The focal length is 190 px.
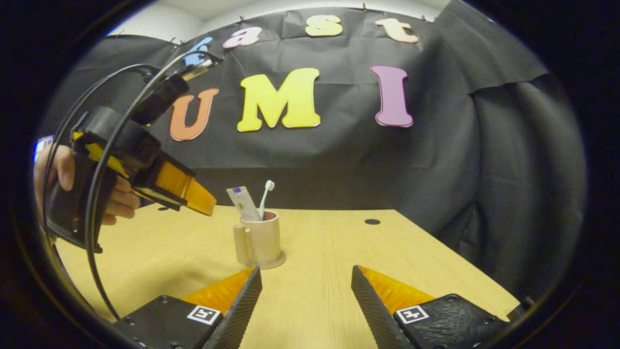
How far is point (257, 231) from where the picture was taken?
308 millimetres

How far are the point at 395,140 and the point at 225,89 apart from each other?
789mm

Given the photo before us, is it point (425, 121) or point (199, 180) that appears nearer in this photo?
point (425, 121)

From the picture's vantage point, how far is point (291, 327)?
0.152 metres

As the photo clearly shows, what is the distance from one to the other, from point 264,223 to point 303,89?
1.987 feet

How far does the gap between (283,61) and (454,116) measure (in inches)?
31.06

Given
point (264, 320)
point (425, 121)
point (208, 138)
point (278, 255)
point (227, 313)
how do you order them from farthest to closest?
point (208, 138)
point (425, 121)
point (278, 255)
point (264, 320)
point (227, 313)

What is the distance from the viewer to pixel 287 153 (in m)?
0.696

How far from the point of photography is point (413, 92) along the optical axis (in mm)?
586

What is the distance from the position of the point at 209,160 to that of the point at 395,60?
3.157ft

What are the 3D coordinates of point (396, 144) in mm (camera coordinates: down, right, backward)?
(-132, 320, -630)

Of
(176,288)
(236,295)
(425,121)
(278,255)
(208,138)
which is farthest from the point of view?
(208,138)

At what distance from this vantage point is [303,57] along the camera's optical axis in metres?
0.671

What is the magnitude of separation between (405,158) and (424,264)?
467mm

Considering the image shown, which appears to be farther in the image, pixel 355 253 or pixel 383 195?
pixel 383 195

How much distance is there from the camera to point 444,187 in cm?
59.9

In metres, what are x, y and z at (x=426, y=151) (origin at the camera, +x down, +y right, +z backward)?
(-0.110, 0.449, -0.609)

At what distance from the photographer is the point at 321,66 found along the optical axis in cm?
65.8

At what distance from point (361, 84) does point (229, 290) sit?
76.5 centimetres

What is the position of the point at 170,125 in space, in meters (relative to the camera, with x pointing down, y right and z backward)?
(-0.326, -0.760, -0.763)

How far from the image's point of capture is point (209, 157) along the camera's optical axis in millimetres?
732

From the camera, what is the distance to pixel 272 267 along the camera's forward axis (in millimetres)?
305

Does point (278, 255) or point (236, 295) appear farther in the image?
point (278, 255)
